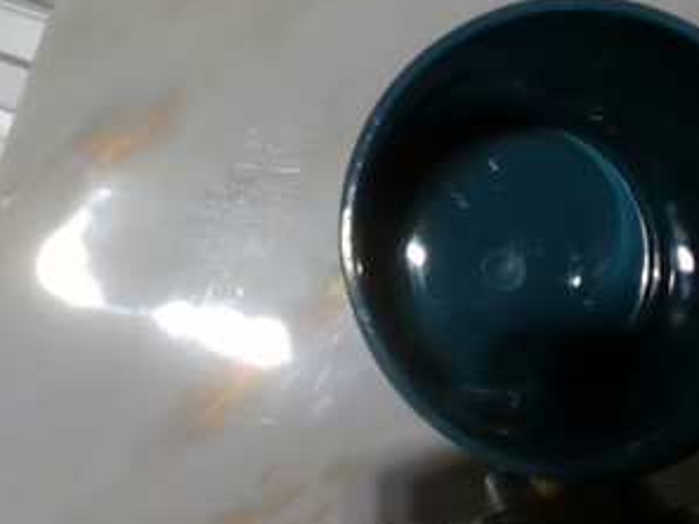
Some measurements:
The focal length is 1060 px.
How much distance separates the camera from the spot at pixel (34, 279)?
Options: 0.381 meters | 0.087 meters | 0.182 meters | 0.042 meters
0.381 meters
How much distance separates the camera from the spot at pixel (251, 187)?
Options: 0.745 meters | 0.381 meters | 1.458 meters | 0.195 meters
0.381 meters
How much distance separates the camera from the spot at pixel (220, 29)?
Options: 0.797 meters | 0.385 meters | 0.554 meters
0.385 meters
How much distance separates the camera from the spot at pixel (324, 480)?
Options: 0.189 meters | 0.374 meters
0.374 meters
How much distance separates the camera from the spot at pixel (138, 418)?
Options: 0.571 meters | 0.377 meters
0.377 meters
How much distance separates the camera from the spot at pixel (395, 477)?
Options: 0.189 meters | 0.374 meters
0.374 meters
